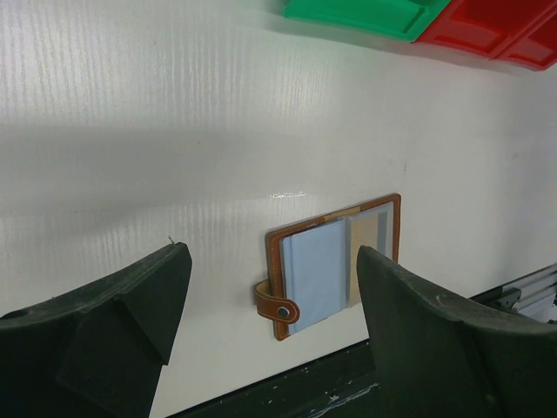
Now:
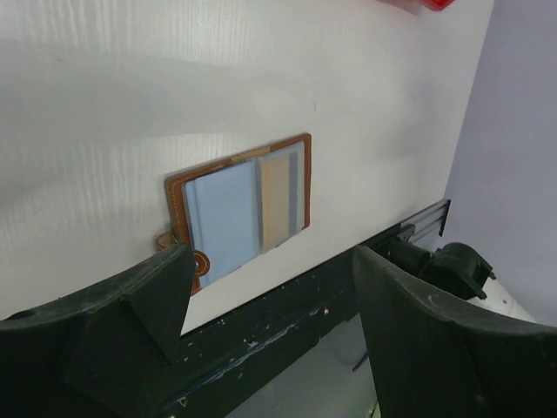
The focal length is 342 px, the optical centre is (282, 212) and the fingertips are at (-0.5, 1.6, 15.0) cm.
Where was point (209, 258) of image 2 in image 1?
[299, 308]
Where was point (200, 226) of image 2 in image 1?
[293, 277]
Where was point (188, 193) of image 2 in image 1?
[284, 247]
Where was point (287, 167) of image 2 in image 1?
[376, 226]
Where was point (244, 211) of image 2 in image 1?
[334, 265]
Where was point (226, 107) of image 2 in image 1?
[322, 172]
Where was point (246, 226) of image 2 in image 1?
[334, 280]
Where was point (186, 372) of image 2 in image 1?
[269, 415]
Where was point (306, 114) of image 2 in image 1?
[397, 175]
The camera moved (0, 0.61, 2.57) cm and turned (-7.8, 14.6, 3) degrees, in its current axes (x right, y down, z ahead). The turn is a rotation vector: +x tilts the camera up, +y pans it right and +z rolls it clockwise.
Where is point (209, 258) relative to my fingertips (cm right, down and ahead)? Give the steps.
Same point in image 1: (299, 308)
Lens distortion: small
Corrected for the turn = (299, 308) rotated by (7.8, -14.6, -3) degrees = (215, 262)
Disparity in x = 215 - 209 = 6 px, too small to triangulate
Estimated depth ≈ 27.4 cm
Right of the camera = (x - centre x) × depth / focal length = (209 - 282) × 27.4 / 342 = -5.8 cm
Down from the camera = (y - centre y) × depth / focal length = (258 - 212) × 27.4 / 342 = 3.7 cm
Offset = (right, down, depth) - fingertips = (-5.8, 3.7, 27.4) - (-0.5, 1.6, 15.0) = (-5.3, 2.1, 12.4) cm
Between the fingers? no
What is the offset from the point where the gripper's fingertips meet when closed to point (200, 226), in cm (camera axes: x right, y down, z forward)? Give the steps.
Same point in image 1: (293, 277)
Lens distortion: small
Corrected for the turn = (293, 277) rotated by (7.8, -14.6, -3) degrees = (207, 232)
Disparity in x = 207 - 200 = 7 px, too small to triangulate
Estimated depth ≈ 25.7 cm
Right of the camera = (x - centre x) × depth / focal length = (200 - 282) × 25.7 / 342 = -6.2 cm
Down from the camera = (y - centre y) × depth / focal length = (226 - 212) × 25.7 / 342 = 1.1 cm
Offset = (right, down, depth) - fingertips = (-6.2, 1.1, 25.7) - (-0.5, 1.6, 15.0) = (-5.7, -0.5, 10.7) cm
Between the fingers? no
